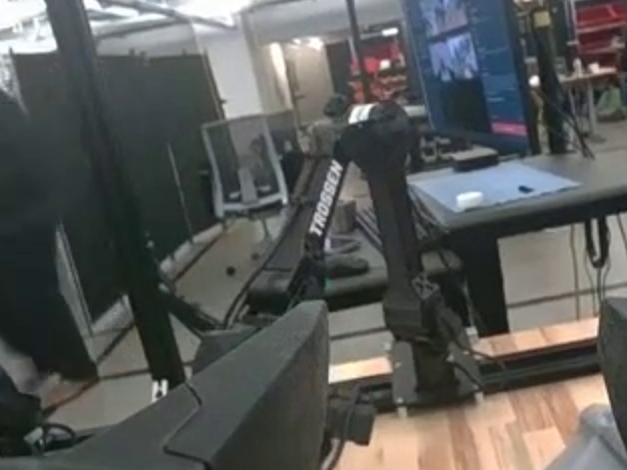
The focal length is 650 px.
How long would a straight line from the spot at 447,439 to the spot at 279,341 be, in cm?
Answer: About 78.7 centimeters.
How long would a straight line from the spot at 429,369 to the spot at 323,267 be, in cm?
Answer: About 28.5 centimeters.
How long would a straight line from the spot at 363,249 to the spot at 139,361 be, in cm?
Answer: About 253.0 centimeters.
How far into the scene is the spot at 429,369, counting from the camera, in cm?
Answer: About 90.3 centimeters.
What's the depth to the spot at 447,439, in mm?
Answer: About 817 millimeters.
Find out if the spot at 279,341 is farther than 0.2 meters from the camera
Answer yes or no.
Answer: No.
